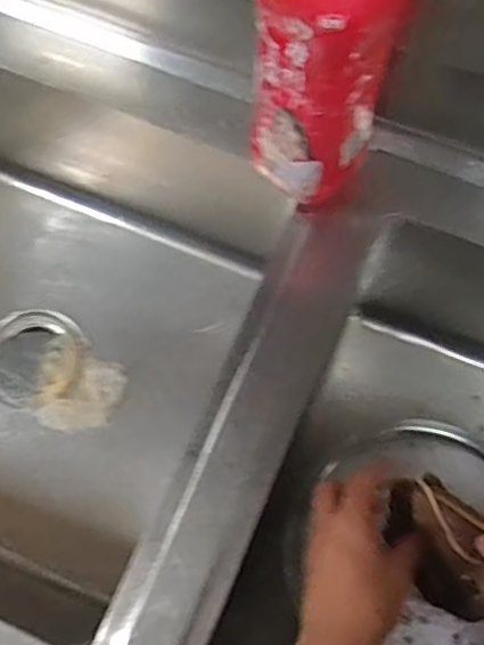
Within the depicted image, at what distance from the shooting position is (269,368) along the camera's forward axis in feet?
1.70

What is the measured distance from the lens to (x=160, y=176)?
72.0 centimetres

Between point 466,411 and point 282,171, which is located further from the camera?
point 466,411

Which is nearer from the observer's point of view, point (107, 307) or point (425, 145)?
point (425, 145)

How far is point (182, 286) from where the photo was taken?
784 millimetres

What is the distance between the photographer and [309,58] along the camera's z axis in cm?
40.7

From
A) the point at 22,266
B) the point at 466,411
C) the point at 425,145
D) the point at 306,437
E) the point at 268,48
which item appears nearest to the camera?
the point at 268,48

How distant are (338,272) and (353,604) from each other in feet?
0.93

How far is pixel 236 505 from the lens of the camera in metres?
0.49

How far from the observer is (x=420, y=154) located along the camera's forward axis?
0.57 m

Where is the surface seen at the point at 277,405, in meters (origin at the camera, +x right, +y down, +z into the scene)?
(0.027, 0.063, 0.510)

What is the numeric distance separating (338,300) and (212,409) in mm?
166

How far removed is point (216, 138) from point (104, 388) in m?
0.31

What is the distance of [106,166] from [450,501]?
1.658ft

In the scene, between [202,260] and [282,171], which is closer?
[282,171]

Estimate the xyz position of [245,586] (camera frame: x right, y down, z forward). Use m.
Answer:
(0.004, 0.258, 0.658)

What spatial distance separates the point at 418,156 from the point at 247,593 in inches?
17.35

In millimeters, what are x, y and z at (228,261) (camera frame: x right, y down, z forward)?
(-15, -70, 767)

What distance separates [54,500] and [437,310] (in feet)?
1.54

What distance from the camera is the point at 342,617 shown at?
0.42 meters

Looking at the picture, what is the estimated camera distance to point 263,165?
1.795 feet

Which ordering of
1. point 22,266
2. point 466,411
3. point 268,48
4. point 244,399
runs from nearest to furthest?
1. point 268,48
2. point 244,399
3. point 466,411
4. point 22,266

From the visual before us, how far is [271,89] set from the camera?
459mm
